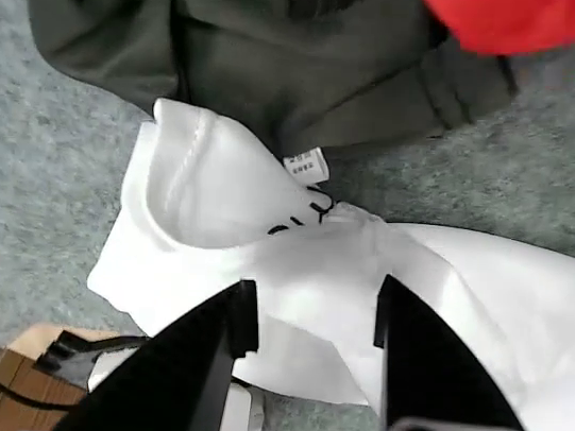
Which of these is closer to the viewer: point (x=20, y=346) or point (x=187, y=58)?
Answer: point (x=187, y=58)
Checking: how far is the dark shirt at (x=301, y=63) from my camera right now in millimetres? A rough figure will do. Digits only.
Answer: 154
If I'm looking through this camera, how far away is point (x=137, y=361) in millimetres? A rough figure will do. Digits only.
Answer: 98
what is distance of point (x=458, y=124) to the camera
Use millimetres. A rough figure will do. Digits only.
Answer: 149
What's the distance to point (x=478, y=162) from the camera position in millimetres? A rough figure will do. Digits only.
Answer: 183
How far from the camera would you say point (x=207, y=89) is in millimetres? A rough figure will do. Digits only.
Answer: 162
